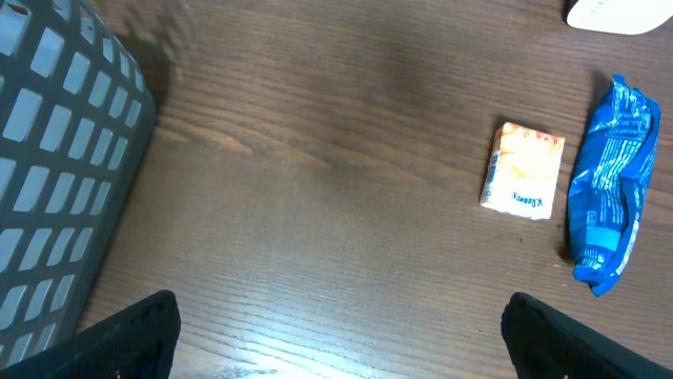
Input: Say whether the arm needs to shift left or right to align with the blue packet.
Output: Right
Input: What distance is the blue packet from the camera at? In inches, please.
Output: 11.8 inches
